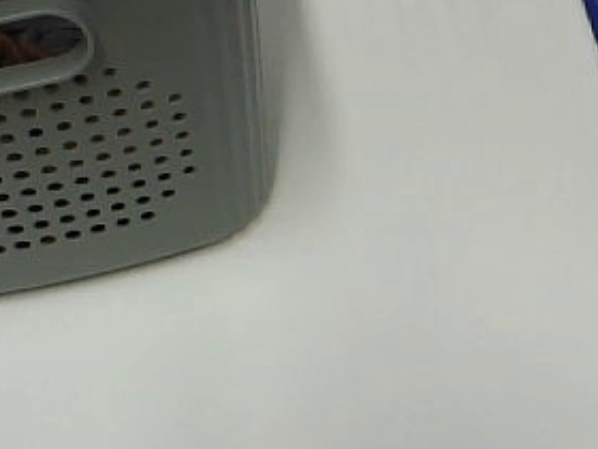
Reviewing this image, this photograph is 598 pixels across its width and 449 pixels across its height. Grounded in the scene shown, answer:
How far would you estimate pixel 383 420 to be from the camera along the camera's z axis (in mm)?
406

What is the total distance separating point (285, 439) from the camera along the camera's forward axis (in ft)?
1.324

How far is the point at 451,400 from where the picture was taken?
0.410 meters

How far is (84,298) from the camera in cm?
45.2

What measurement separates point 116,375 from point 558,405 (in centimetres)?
17.4

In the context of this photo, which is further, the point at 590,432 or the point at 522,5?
the point at 522,5

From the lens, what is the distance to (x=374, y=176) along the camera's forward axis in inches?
19.11

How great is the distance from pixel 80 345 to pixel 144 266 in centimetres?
4.6

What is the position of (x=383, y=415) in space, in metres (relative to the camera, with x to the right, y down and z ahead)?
(0.032, 0.073, 0.407)

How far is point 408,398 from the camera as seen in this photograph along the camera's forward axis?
411 millimetres

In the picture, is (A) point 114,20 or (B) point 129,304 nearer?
(A) point 114,20

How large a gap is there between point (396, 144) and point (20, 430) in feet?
0.699

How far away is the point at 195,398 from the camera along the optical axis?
417 millimetres

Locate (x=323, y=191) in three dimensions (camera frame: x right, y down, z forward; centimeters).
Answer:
(1.1, -1.5, 48.2)

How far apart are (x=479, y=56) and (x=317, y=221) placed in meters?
0.132

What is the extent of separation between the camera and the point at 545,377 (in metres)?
0.414

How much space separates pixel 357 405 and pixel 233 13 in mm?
157

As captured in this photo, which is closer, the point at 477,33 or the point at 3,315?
the point at 3,315

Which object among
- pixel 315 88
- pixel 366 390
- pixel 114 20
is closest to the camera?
pixel 114 20

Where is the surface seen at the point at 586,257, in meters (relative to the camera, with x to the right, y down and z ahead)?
(0.121, 0.014, 0.449)

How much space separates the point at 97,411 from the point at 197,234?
3.41 inches

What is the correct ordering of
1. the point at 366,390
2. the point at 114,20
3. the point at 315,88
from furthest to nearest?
1. the point at 315,88
2. the point at 366,390
3. the point at 114,20

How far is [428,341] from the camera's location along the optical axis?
42.7cm
